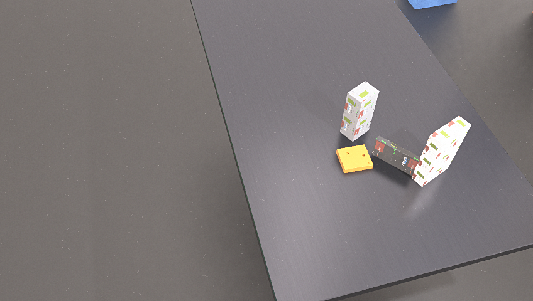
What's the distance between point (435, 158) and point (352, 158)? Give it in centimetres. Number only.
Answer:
21
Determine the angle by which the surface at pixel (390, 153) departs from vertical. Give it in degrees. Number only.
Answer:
0
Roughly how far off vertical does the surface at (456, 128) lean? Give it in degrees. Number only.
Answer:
90
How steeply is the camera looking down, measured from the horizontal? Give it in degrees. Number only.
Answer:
52
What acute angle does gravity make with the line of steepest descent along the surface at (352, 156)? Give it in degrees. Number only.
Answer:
89
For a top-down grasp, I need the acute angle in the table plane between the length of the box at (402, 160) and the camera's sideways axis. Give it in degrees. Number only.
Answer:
37
